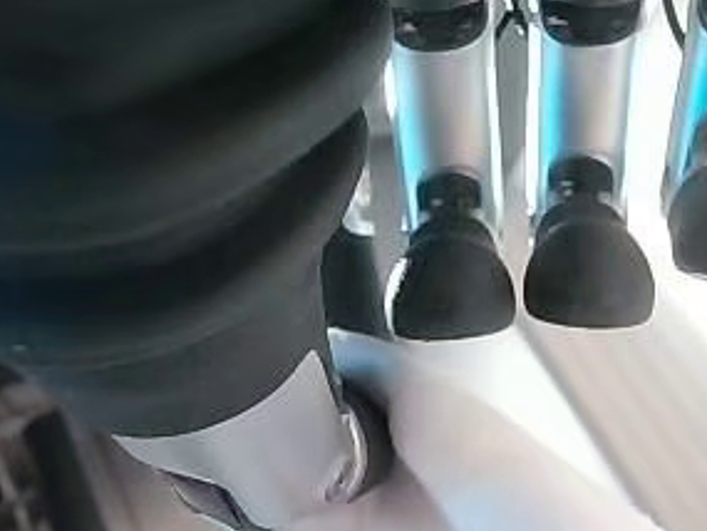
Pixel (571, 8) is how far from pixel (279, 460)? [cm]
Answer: 10 cm
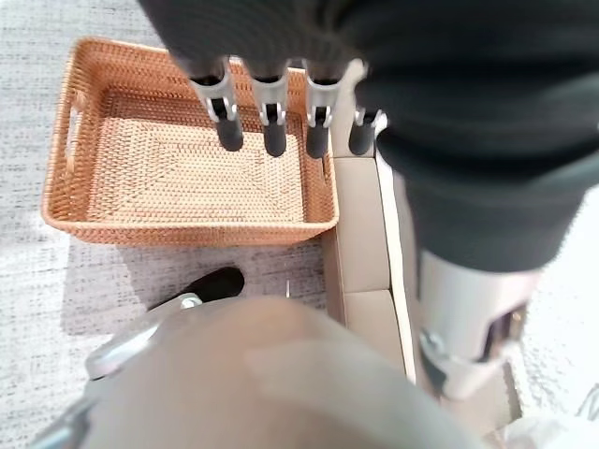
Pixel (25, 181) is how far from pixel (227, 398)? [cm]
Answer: 65 cm
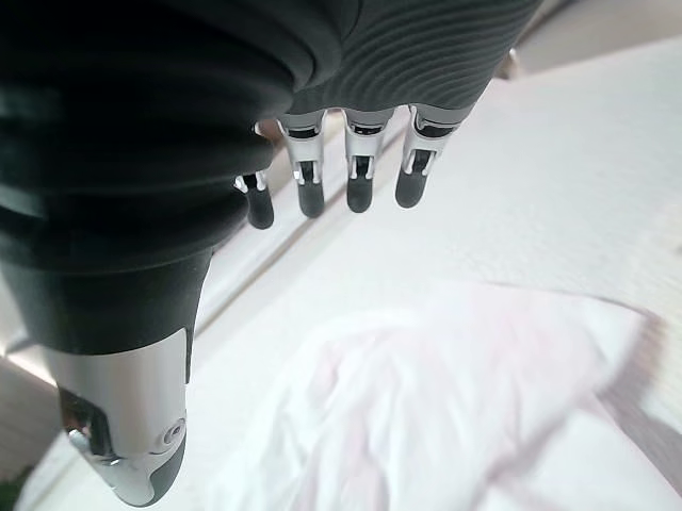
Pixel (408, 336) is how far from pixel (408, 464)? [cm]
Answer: 14 cm
